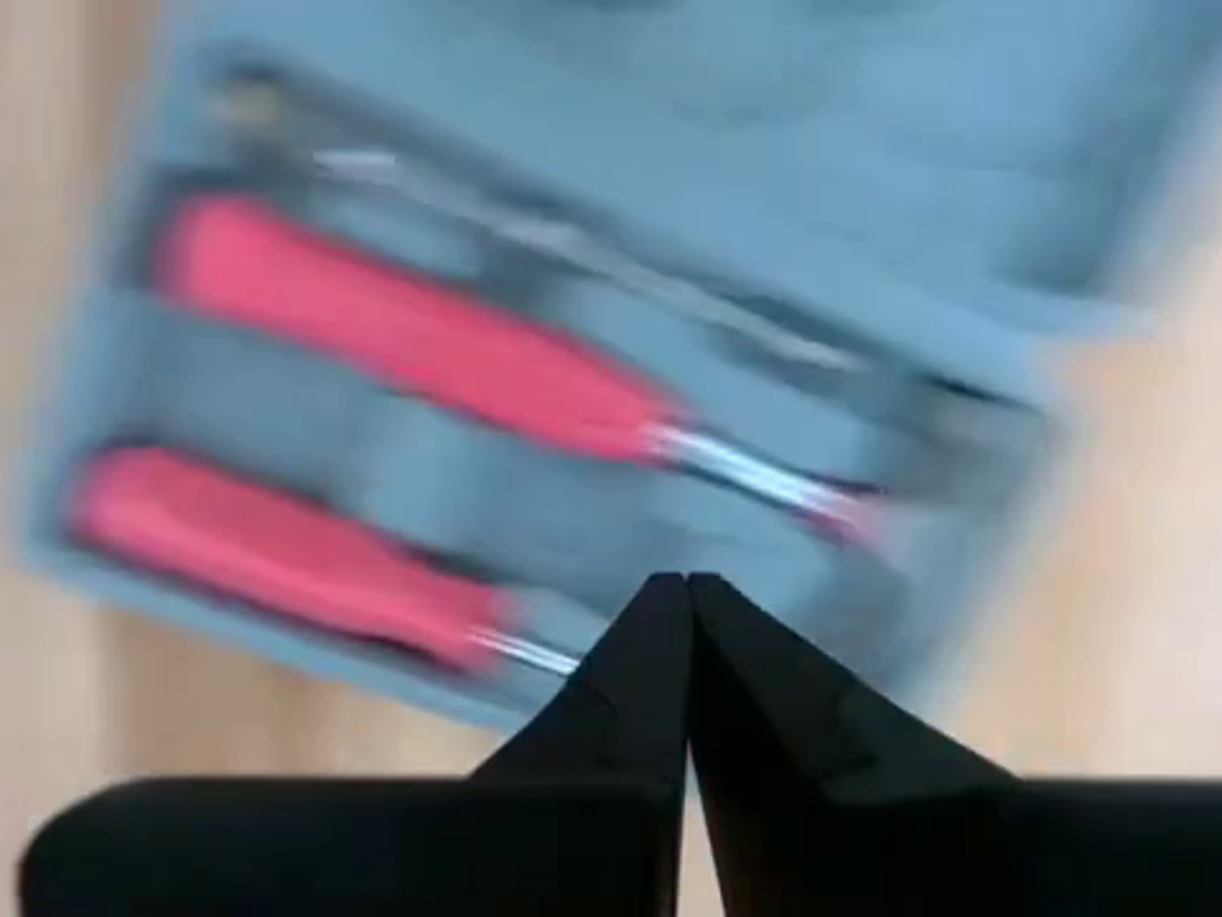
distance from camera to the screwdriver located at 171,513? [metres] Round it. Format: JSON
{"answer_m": 0.18}
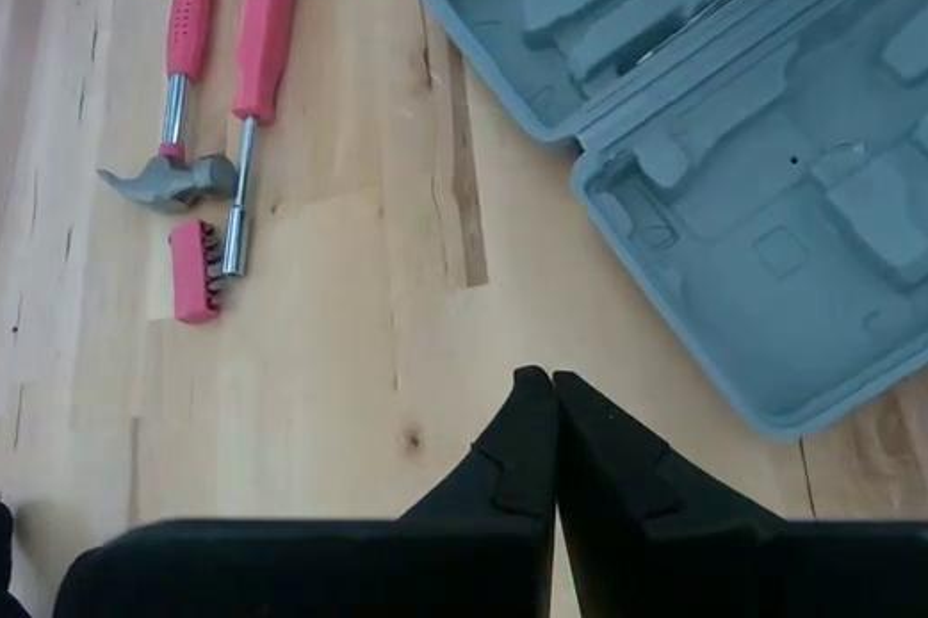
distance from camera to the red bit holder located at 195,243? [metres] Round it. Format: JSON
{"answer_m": 0.28}
